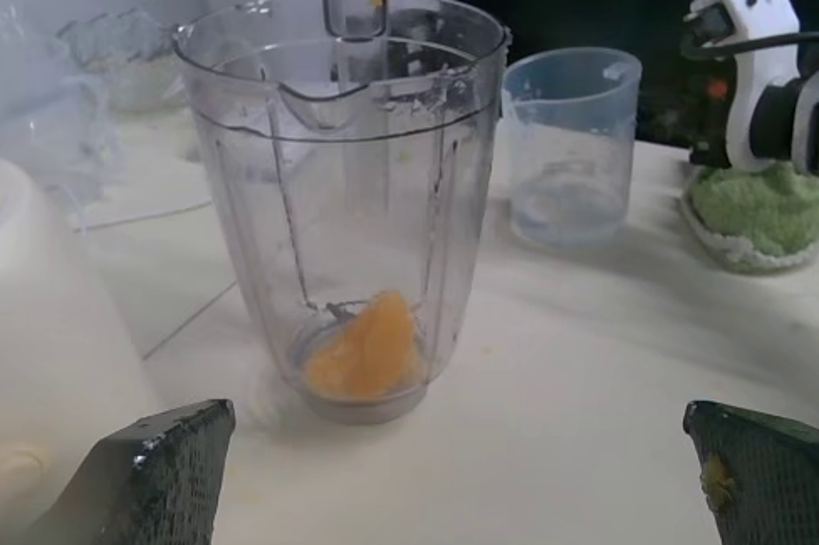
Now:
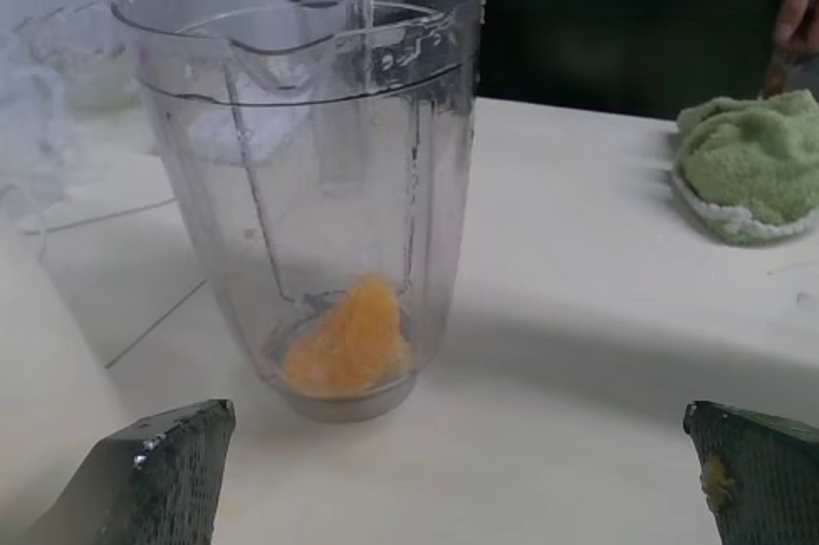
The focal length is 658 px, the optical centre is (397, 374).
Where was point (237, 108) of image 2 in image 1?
[279, 141]
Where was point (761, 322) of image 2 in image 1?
[755, 349]
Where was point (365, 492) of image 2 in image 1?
[374, 489]
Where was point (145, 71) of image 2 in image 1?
[199, 103]
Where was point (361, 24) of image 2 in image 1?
[395, 66]
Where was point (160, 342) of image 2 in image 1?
[190, 341]
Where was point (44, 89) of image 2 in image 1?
[90, 96]
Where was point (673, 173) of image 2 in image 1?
[682, 201]
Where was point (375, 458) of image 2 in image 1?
[385, 459]
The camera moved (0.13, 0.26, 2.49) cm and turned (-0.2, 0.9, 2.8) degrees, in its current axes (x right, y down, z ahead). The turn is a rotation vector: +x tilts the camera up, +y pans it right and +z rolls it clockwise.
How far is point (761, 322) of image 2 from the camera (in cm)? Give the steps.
Same point in image 1: (755, 349)
Lens distortion: small
Corrected for the turn = (755, 349) rotated by (0.2, -0.9, -2.8) degrees = (740, 330)
Shift in x = 740 - 761 = -21 px
Pixels from centre = 740 - 397 = 343 px
Depth = (focal length * move right - pixels from centre * move ahead) / shift = (658 * 0.13 - 343 * 2.49) / (-21) = (85.54 - 854.07) / (-21) = -768.53 / (-21) = 36.6 cm
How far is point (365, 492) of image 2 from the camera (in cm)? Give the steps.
Same point in image 1: (374, 489)
Lens distortion: small
Corrected for the turn = (374, 489) rotated by (0.2, -0.9, -2.8) degrees = (369, 488)
Shift in x = 369 - 365 = 4 px, too small to triangulate
Depth by eye ≈ 28.5 cm
